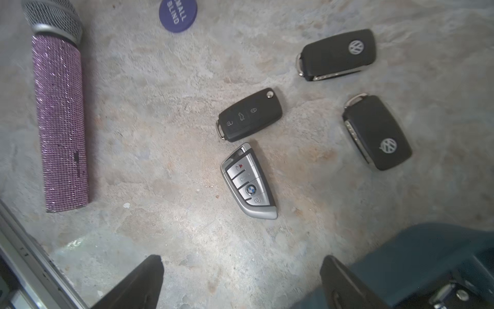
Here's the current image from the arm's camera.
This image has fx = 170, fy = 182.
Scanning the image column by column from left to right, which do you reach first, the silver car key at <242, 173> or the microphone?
the microphone
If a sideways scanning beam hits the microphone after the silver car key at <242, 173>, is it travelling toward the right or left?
left
